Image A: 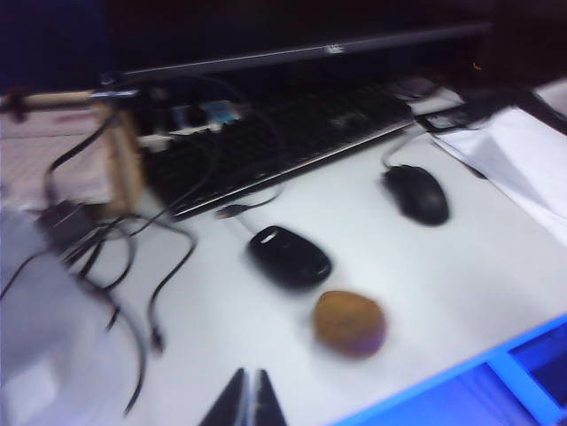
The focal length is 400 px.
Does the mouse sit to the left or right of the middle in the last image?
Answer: right
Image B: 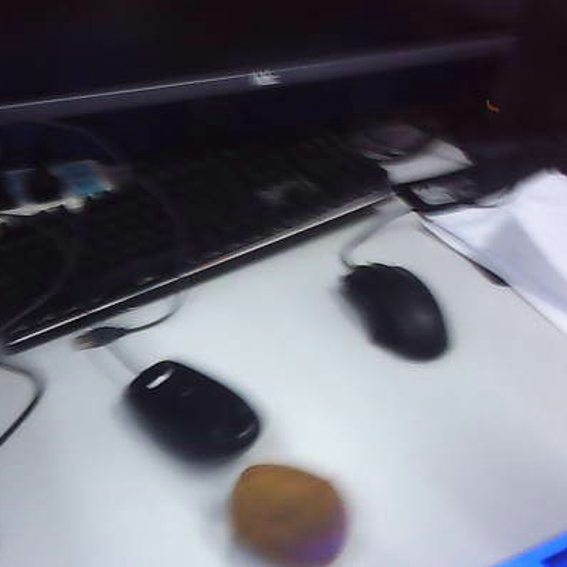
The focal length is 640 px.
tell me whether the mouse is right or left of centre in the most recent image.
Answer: right
